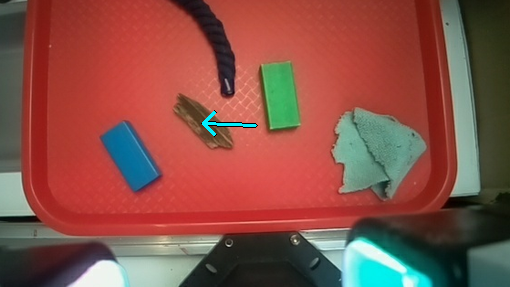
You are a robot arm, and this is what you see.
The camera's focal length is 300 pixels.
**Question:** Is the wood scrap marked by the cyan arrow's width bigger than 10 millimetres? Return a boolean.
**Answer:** True

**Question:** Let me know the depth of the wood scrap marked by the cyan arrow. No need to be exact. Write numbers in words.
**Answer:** Two hundred eighty-eight millimetres.

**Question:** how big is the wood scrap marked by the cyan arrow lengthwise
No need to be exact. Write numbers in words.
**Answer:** Seventy millimetres.

